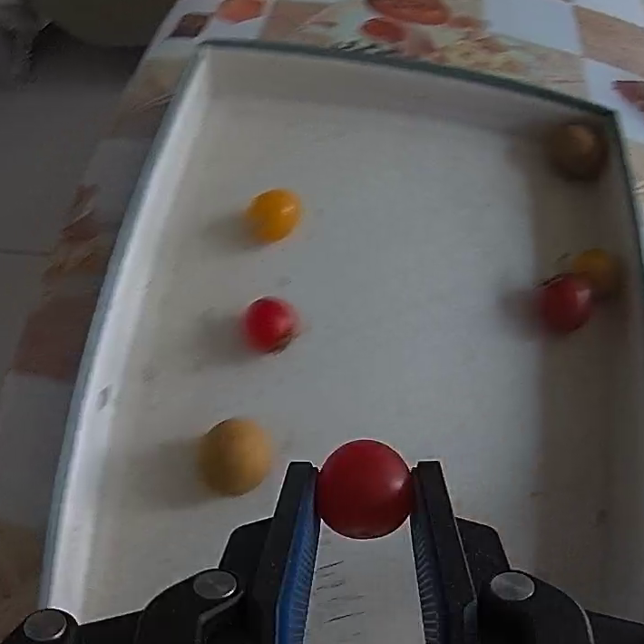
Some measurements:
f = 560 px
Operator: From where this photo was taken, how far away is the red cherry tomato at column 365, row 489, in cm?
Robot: Close to 10.8 cm.
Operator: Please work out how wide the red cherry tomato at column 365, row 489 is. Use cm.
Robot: Looks like 1.9 cm.
